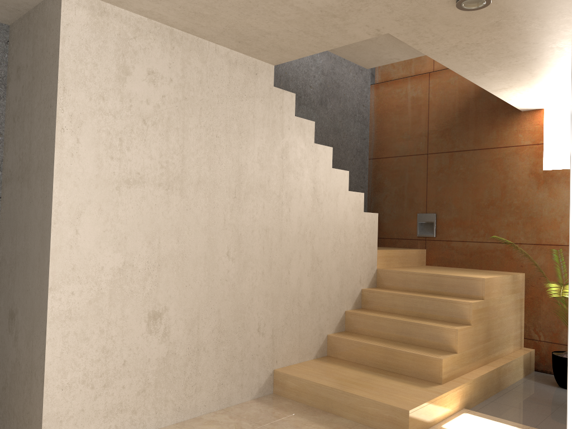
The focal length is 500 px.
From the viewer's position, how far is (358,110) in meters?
5.99

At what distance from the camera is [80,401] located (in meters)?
2.69

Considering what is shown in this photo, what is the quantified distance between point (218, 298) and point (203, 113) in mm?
1252

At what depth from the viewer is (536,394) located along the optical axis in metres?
4.04

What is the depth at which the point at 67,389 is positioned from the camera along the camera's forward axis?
2639mm

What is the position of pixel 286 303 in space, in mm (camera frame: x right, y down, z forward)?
(2, 699, 3885)

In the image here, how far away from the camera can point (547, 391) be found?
13.5 feet

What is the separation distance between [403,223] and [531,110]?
178 centimetres

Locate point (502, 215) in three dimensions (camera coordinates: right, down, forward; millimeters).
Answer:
(2190, 14, 5011)

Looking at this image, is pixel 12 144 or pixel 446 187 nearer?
pixel 12 144

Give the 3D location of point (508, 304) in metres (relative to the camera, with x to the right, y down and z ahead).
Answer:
(2.02, 0.81, 4.50)

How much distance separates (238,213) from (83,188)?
1128 millimetres

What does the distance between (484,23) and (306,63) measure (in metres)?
2.59

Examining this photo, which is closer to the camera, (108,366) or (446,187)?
(108,366)

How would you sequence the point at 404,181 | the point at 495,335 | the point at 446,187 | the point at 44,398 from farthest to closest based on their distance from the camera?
the point at 404,181
the point at 446,187
the point at 495,335
the point at 44,398

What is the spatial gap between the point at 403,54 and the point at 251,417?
3170mm

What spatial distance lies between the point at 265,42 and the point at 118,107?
109 cm

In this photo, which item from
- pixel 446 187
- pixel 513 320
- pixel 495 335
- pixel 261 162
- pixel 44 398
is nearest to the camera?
pixel 44 398

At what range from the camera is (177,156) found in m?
3.14

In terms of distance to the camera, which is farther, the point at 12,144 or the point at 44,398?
the point at 12,144

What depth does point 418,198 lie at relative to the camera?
565 cm

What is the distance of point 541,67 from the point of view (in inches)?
143

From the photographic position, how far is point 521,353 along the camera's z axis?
4551mm
